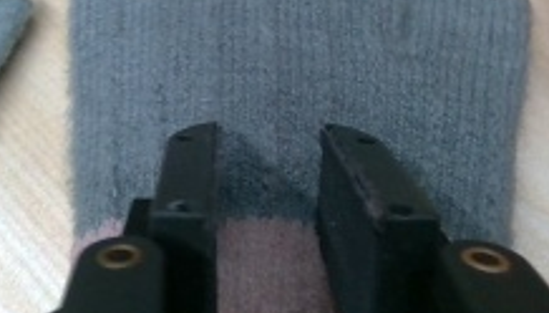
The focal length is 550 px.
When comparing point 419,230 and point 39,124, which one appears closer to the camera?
point 419,230

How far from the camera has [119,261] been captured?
0.223 ft

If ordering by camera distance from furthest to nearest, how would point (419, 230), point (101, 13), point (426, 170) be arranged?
point (101, 13)
point (426, 170)
point (419, 230)

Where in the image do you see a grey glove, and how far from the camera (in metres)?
[288,16], 0.118 metres

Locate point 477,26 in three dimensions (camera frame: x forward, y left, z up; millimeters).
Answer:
(115, -41, 26)

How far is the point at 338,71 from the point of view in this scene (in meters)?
0.11

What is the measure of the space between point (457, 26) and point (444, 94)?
0.056 feet

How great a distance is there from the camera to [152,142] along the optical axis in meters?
0.11

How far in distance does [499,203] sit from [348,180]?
0.129 ft

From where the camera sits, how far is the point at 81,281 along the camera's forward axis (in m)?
0.06

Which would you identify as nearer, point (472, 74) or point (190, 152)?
point (190, 152)

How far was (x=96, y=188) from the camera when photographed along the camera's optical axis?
110 millimetres

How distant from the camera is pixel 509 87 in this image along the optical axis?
11.4cm

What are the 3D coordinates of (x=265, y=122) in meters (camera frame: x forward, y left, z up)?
(0.106, 0.002, 0.007)

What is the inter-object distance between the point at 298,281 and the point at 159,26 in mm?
64

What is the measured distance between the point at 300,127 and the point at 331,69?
0.050 feet

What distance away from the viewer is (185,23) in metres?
0.12

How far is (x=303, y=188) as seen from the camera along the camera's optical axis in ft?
0.33
